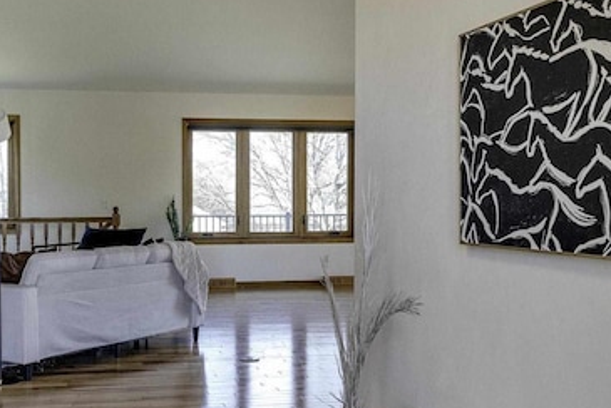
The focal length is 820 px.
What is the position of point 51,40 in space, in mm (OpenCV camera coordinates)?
(-2847, -1832, 8954)

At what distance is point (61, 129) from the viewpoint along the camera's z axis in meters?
10.4

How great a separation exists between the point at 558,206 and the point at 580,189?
106 millimetres

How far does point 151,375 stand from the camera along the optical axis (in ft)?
19.1

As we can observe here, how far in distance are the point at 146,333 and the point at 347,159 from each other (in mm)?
5629

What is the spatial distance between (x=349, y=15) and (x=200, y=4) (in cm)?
170

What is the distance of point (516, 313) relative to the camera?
2.52 meters

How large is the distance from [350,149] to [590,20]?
9432 millimetres

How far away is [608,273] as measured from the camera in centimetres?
213

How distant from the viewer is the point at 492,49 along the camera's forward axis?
2.59 meters

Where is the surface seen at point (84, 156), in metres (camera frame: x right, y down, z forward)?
(-2.88, -0.62, 10.44)

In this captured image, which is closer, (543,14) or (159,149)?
(543,14)

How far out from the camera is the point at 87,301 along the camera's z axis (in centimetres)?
601

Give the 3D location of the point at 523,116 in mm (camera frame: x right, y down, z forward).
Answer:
(625, -254, 2443)

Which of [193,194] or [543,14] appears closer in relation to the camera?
[543,14]

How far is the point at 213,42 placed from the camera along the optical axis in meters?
9.46

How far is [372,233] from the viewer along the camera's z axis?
3.27 meters

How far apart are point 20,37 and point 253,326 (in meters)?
4.11

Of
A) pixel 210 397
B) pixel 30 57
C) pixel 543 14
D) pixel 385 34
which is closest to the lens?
pixel 543 14

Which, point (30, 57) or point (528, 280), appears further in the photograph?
point (30, 57)

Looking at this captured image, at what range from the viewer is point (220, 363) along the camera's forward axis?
246 inches

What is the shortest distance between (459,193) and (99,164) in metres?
8.37

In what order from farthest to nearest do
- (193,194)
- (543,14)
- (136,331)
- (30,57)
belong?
1. (193,194)
2. (30,57)
3. (136,331)
4. (543,14)
